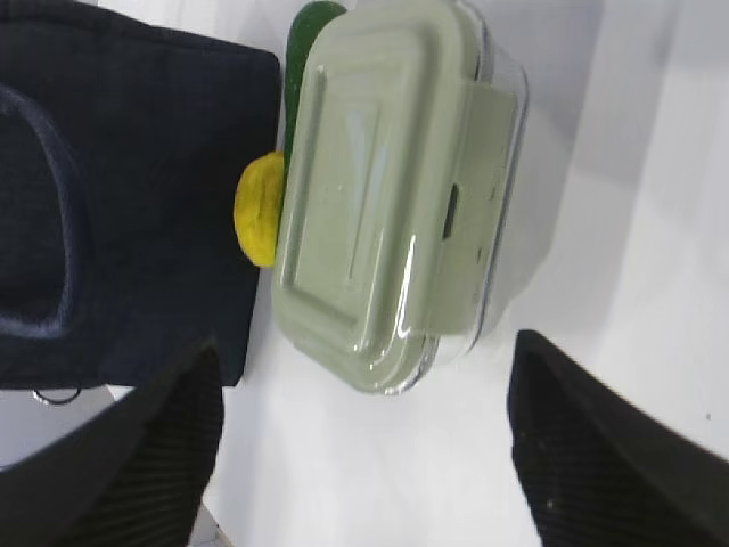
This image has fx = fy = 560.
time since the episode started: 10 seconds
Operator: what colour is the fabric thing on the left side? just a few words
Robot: very dark navy, almost black
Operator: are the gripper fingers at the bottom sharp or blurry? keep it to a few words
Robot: blurry and out of focus
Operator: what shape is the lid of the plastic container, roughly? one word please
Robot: rectangular
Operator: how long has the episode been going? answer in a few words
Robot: 10 seconds
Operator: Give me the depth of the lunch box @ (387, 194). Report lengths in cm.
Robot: Measured from the camera, the lunch box @ (387, 194) is 19.4 centimetres away.
